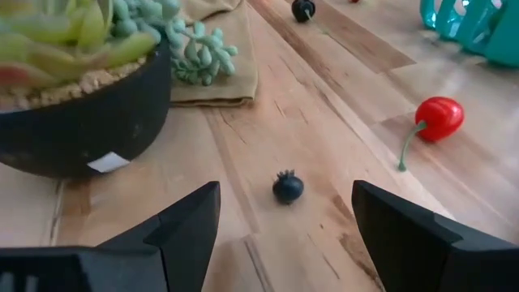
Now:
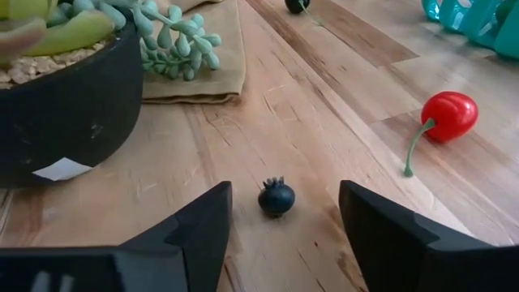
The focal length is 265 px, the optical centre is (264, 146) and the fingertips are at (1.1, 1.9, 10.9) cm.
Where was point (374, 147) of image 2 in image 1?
[373, 145]
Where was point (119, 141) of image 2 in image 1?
[150, 139]
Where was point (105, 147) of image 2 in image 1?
[139, 144]
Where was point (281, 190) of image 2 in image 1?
[292, 181]
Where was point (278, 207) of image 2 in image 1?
[289, 195]
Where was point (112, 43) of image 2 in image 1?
[152, 58]
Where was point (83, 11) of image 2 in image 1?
[132, 34]
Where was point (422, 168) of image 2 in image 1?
[416, 164]
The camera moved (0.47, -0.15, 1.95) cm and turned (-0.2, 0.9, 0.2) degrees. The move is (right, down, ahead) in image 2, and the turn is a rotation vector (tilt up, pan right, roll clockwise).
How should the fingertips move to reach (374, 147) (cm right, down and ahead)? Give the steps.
In image 1: (373, 145)
Lens distortion: small
Corrected for the turn = (373, 145) rotated by (0.2, -0.9, -0.2) degrees = (368, 144)
Disparity in x = 368 - 374 = -6 px, too small to triangulate
Depth by eye ≈ 13.8 cm
Right of the camera = (x - centre x) · depth / focal length = (374 - 264) · 13.8 / 265 = 5.7 cm
Down from the camera = (y - centre y) · depth / focal length = (147 - 146) · 13.8 / 265 = 0.1 cm
Offset = (right, down, depth) - fingertips = (5.7, 0.1, 13.8) - (1.1, 1.9, 10.9) = (4.6, -1.8, 2.9) cm
Between the fingers? no
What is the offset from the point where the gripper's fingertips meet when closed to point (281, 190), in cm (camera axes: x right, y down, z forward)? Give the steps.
In image 1: (292, 181)
Lens distortion: small
Corrected for the turn = (292, 181) rotated by (0.2, -0.9, -0.2) degrees = (288, 180)
Disparity in y = 180 - 190 = -10 px
Pixels from centre = 180 - 146 = 34 px
Depth = (focal length · move down - pixels from centre · move ahead) / disparity = (265 · (-0.15) - 34 · 1.95) / (-10) = (-39.75 - 66.3) / (-10) = -106.05 / (-10) = 10.6 cm
Right of the camera = (x - centre x) · depth / focal length = (281 - 264) · 10.6 / 265 = 0.7 cm
Down from the camera = (y - centre y) · depth / focal length = (190 - 146) · 10.6 / 265 = 1.8 cm
Offset = (right, down, depth) - fingertips = (0.7, 1.8, 10.6) - (1.1, 1.9, 10.9) = (-0.4, -0.1, -0.3) cm
Between the fingers? yes
